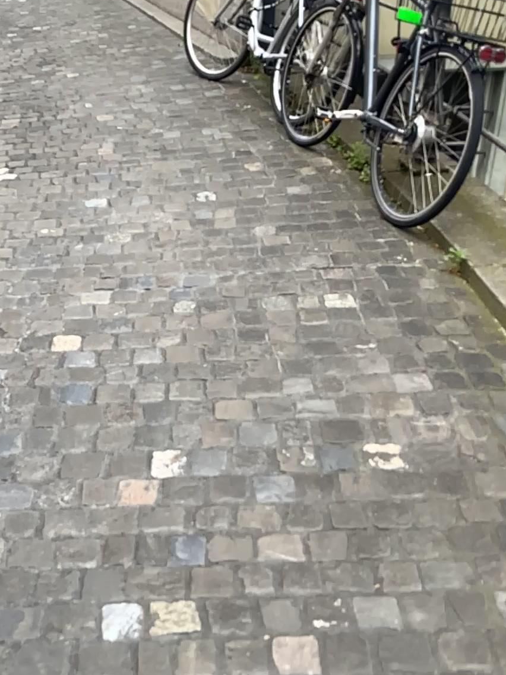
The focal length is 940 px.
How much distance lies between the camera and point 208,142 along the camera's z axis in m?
4.60

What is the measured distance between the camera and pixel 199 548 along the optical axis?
206 centimetres

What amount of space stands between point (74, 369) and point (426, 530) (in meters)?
1.11

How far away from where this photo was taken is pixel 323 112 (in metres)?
4.37

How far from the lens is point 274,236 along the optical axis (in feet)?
11.7

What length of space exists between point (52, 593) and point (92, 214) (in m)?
2.14

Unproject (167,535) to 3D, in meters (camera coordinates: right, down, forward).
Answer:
(-0.19, 0.43, 2.09)

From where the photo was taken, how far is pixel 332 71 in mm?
4335

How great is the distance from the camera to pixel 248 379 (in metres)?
2.67

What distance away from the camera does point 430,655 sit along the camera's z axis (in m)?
1.81

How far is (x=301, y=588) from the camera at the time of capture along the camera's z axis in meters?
1.96

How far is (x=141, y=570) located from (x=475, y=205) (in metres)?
2.26

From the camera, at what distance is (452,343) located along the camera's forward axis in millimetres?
2840

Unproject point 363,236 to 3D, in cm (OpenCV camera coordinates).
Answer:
(42, -38, 355)

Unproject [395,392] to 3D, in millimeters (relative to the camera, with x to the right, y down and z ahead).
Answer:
(385, 147, 2610)
